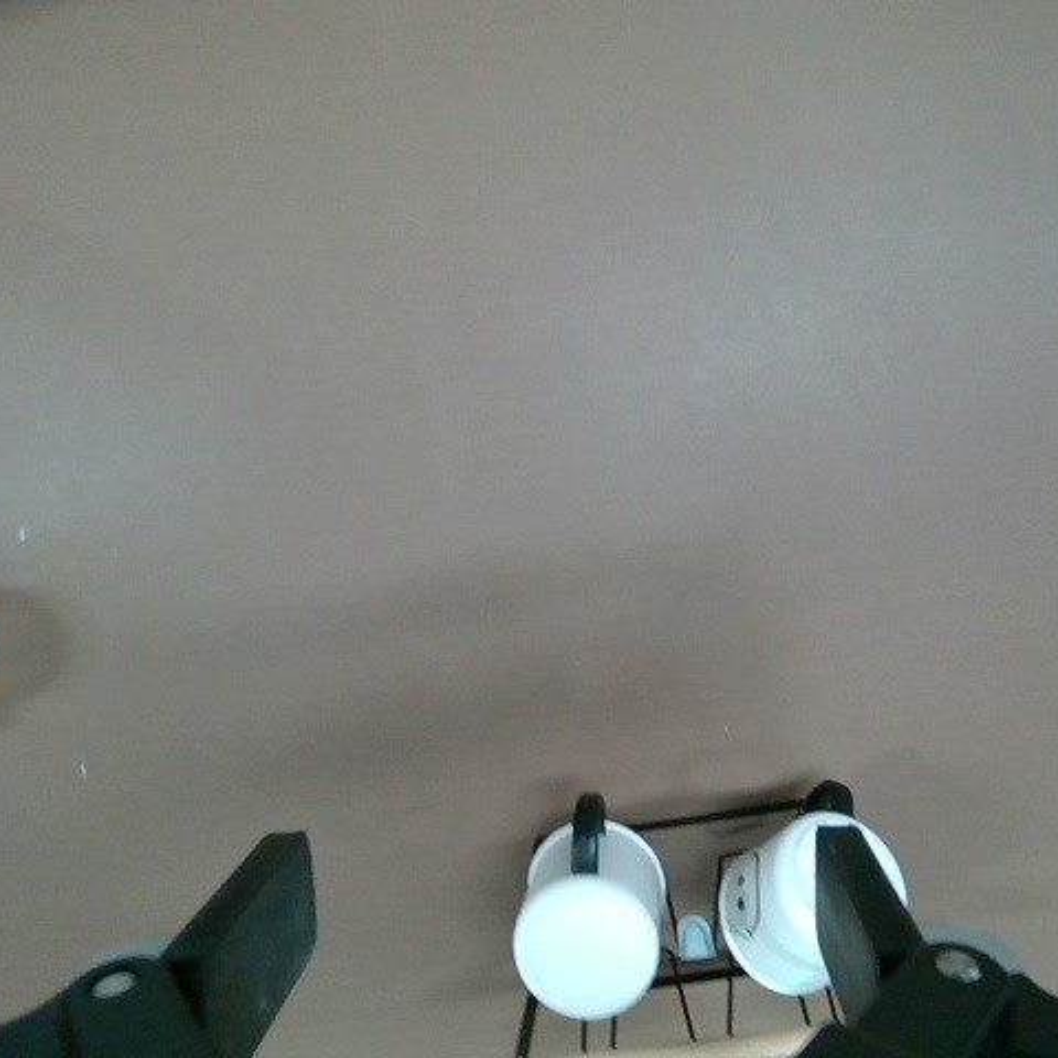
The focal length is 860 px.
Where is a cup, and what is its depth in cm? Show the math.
Position in the image: (589, 915)
Edge pixels: (569, 1017), (616, 822)
Apparent span = sqrt((616 - 569)^2 + (1017 - 822)^2) = 201 px
Actual span ≈ 12.1 cm
Distance from the camera = focal length * actual span / apparent span = 860 * 12.1 / 201 = 51.8 cm
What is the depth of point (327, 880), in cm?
66.2
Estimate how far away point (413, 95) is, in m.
0.581
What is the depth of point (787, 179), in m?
0.583
